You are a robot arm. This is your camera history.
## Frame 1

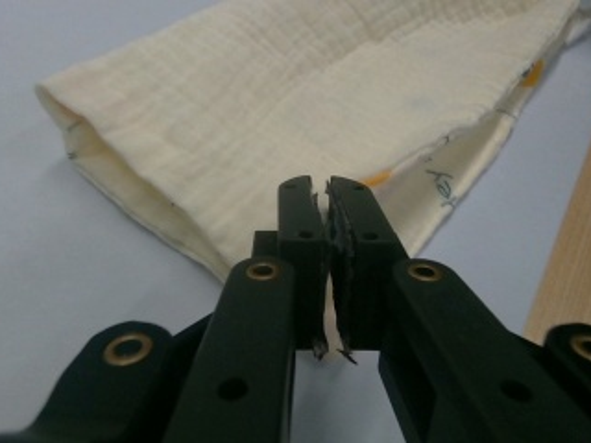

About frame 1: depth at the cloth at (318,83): 19.7 cm
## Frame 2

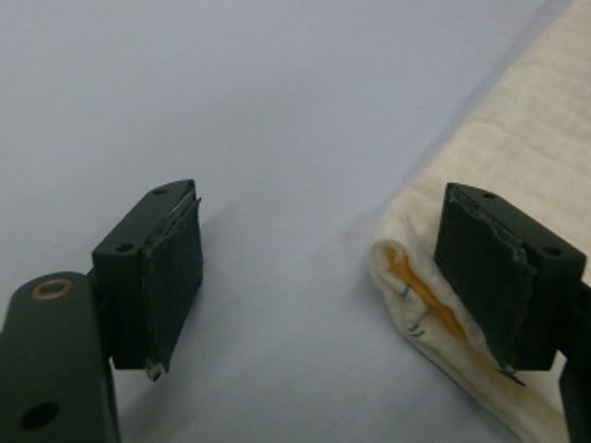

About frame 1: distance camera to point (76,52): 19.5 cm
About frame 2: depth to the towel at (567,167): 12.8 cm
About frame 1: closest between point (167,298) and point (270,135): Point (167,298)
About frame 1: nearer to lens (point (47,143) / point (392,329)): Point (392,329)
